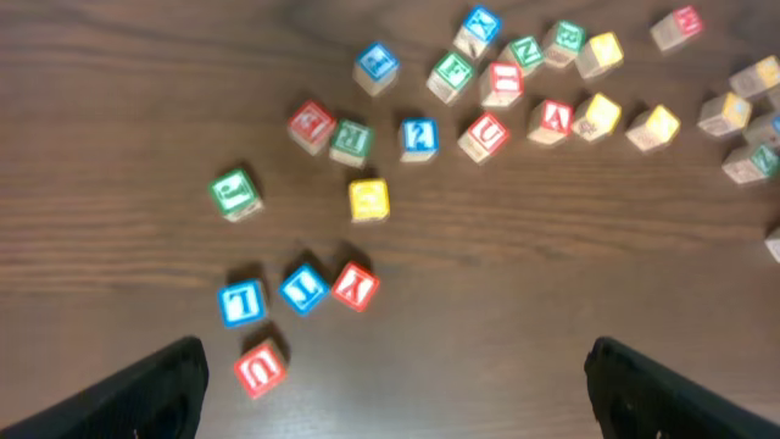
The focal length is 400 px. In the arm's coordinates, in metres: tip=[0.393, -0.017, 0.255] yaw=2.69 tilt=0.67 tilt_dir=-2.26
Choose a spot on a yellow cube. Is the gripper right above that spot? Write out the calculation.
Yellow cube: at (369, 201)
Where the gripper would land: (337, 312)
Error right in the image ≈ 0.023 m
Error up in the image ≈ 0.093 m
Image right, in the arm's axes = (cos(yaw), sin(yaw)) = (cos(2.69), sin(2.69)) = (-0.900, 0.436)
Image up, in the arm's axes = (-sin(yaw), cos(yaw)) = (-0.436, -0.900)
Move = error right × image right + error up × image up = 0.023 × (-0.900, 0.436) + 0.093 × (-0.436, -0.900) = (-0.061, -0.074) m
New position = tip + move = (0.393, -0.017) + (-0.061, -0.074) = (0.332, -0.091) m
Distance to move = √((-0.061)² + (-0.074)²) = 0.096 m
Lined up (within 0.02 m)? 0.096 ≥ 0.02, so no
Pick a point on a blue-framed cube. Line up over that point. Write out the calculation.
Blue-framed cube: at (418, 128)
Where the gripper would land: (337, 312)
Error right in the image ≈ 0.065 m
Error up in the image ≈ 0.162 m
Image right, in the arm's axes = (cos(yaw), sin(yaw)) = (cos(2.69), sin(2.69)) = (-0.900, 0.436)
Image up, in the arm's axes = (-sin(yaw), cos(yaw)) = (-0.436, -0.900)
Move = error right × image right + error up × image up = 0.065 × (-0.900, 0.436) + 0.162 × (-0.436, -0.900) = (-0.129, -0.117) m
New position = tip + move = (0.393, -0.017) + (-0.129, -0.117) = (0.264, -0.134) m
Distance to move = √((-0.129)² + (-0.117)²) = 0.174 m
Lined up to begin with (within 0.02 m)? 0.174 ≥ 0.02, so no
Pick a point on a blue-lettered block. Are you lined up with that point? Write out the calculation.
Blue-lettered block: at (241, 304)
Where the gripper would land: (337, 312)
Error right in the image ≈ -0.076 m
Error up in the image ≈ 0.007 m
Image right, in the arm's axes = (cos(yaw), sin(yaw)) = (cos(2.69), sin(2.69)) = (-0.900, 0.436)
Image up, in the arm's axes = (-sin(yaw), cos(yaw)) = (-0.436, -0.900)
Move = error right × image right + error up × image up = -0.076 × (-0.900, 0.436) + 0.007 × (-0.436, -0.900) = (0.065, -0.039) m
New position = tip + move = (0.393, -0.017) + (0.065, -0.039) = (0.458, -0.056) m
Distance to move = √(0.065² + (-0.039)²) = 0.076 m
Lined up (within 0.02 m)? 0.076 ≥ 0.02, so no
